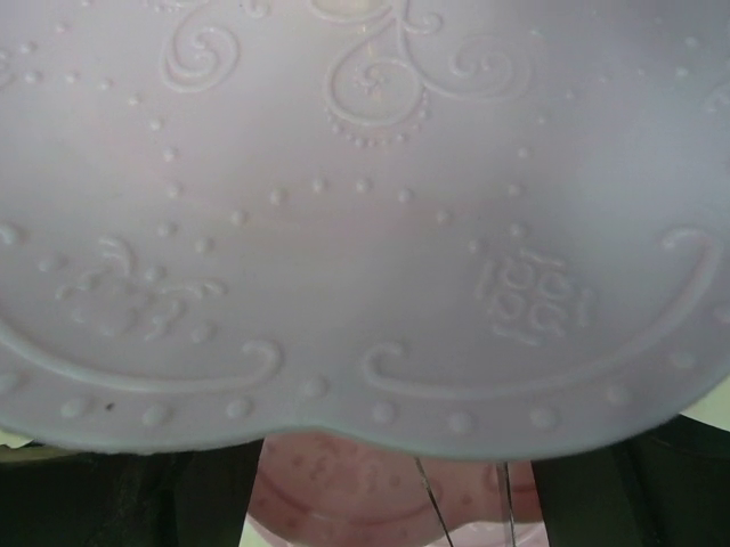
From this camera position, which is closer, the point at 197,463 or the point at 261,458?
the point at 197,463

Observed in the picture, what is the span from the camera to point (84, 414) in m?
0.049

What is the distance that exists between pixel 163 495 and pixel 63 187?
49 millimetres

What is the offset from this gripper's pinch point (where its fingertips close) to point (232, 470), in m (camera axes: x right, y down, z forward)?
(-0.040, 0.022, -0.036)

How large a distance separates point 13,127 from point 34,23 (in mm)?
20

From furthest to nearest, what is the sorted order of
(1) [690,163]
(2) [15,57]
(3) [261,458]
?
(3) [261,458] → (2) [15,57] → (1) [690,163]

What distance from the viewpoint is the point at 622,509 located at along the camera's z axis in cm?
7.4

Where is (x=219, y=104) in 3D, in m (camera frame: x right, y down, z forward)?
(-0.021, -0.025, 0.074)

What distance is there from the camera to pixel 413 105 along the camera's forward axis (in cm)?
6.8

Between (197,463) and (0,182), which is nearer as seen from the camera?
(0,182)

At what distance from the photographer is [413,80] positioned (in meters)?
0.070

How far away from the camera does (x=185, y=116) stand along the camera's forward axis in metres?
0.074

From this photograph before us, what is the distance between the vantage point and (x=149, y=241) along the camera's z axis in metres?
0.066

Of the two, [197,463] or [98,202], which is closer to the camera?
[98,202]

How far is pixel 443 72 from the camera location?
0.228 feet

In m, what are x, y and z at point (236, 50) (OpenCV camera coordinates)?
(-0.019, -0.034, 0.076)

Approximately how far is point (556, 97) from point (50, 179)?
0.069 metres

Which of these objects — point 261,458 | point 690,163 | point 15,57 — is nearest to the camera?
point 690,163

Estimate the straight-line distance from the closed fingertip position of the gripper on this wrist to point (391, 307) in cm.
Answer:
9.5

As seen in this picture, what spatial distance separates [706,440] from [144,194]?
8.7cm

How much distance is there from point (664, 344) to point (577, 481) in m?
0.060

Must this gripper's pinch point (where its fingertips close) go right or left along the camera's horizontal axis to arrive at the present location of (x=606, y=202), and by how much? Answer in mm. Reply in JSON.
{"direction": "right", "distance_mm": 19}

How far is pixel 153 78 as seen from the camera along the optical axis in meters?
0.076

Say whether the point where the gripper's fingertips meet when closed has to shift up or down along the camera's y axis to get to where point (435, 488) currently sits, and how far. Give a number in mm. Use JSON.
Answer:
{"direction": "down", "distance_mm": 37}

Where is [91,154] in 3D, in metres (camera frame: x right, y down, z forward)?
(-0.038, -0.017, 0.072)

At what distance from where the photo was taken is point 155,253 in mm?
65
